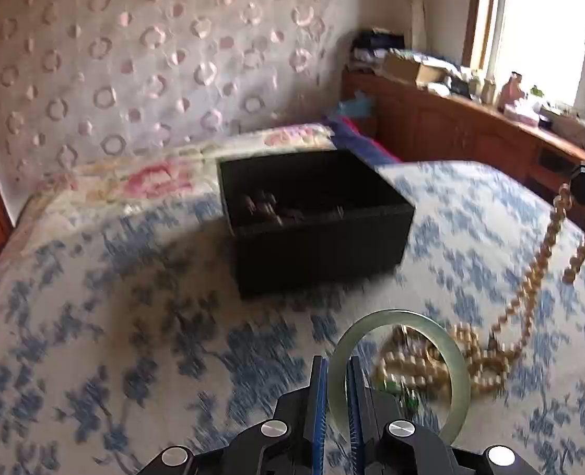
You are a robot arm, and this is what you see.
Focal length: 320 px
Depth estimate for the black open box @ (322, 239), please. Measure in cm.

20.1 centimetres.

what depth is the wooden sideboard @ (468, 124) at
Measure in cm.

129.2 centimetres.

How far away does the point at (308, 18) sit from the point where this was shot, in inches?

69.3 inches.

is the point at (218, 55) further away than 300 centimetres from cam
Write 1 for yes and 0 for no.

0

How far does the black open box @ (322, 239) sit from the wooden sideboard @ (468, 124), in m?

1.458 metres.

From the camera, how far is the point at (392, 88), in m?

1.709 metres.

